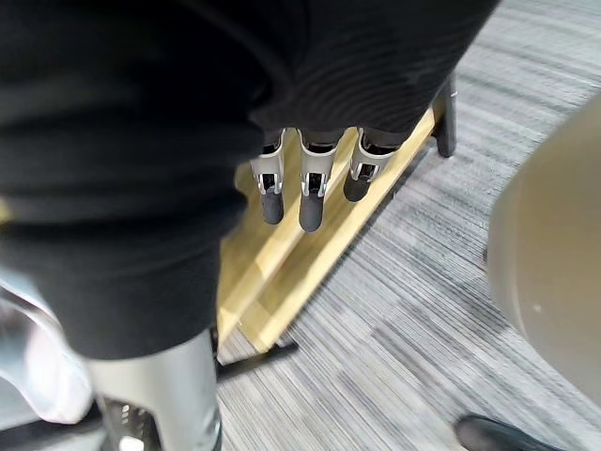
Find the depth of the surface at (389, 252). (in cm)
approximately 59.5 centimetres

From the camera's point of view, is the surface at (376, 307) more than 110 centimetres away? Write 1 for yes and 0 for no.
0

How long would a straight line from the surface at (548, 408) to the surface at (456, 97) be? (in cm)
approximately 57.5 centimetres

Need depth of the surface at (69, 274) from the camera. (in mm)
approximately 46 millimetres

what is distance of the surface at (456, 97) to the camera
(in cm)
approximately 57.5 centimetres

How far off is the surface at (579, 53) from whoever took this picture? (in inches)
approximately 19.0 inches

